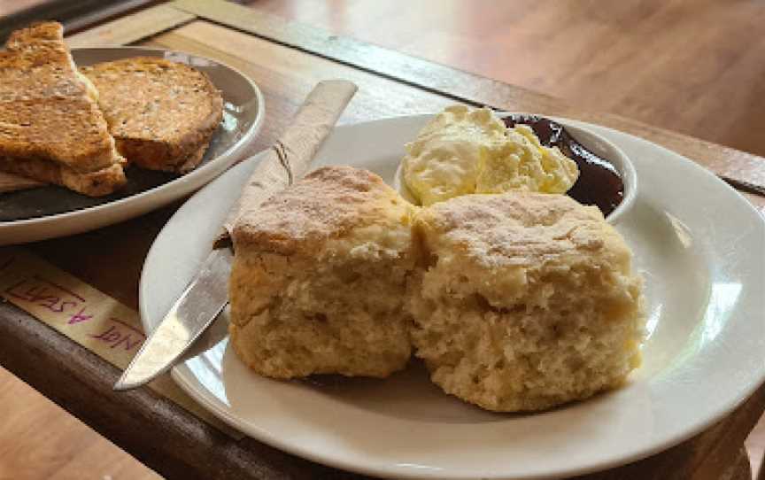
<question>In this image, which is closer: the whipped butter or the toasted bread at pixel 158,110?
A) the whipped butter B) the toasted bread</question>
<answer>A</answer>
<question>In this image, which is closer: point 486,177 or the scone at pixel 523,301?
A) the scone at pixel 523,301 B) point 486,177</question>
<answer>A</answer>
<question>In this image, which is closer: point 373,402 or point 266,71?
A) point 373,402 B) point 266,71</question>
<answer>A</answer>
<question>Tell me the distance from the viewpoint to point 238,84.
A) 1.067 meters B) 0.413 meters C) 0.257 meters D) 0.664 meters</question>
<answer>D</answer>
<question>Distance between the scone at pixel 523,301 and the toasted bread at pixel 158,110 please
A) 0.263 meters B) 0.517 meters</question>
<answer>A</answer>
